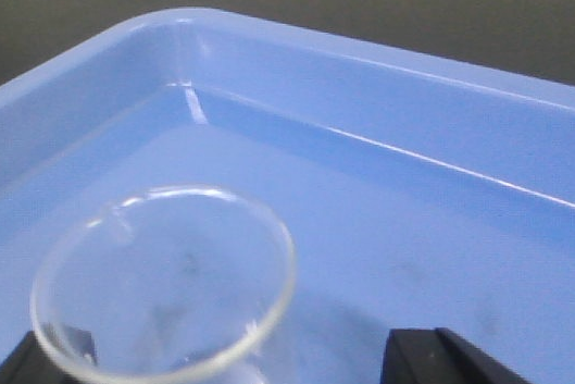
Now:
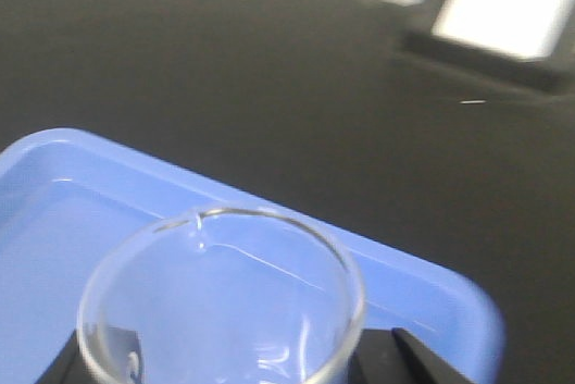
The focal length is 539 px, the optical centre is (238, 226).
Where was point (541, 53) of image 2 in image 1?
out of view
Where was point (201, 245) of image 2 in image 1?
moved
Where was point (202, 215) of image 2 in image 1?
moved
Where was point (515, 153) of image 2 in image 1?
out of view
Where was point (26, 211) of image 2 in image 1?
[123, 119]
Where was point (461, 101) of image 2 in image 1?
out of view
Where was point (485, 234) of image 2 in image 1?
out of view
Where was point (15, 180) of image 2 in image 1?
[112, 68]
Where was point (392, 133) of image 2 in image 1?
out of view
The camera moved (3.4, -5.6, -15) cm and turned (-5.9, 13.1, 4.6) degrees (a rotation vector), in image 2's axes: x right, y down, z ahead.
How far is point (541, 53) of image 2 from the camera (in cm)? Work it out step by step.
Match in image 1: out of view, so can't triangulate
Depth by eye: about 46.9 cm
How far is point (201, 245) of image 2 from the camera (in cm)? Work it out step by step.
Match in image 1: it moved, so can't triangulate
Depth by eye: about 12.8 cm
